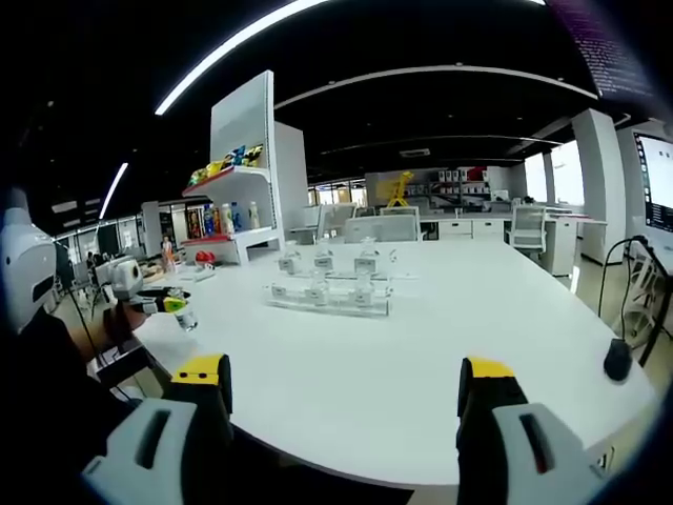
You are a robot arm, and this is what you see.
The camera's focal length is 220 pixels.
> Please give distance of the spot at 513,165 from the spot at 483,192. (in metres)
1.39
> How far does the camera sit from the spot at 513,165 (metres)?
4.49
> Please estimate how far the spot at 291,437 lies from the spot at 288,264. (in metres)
0.46
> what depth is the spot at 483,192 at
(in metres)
4.86
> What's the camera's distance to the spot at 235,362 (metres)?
0.33
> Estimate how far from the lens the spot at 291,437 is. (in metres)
0.18
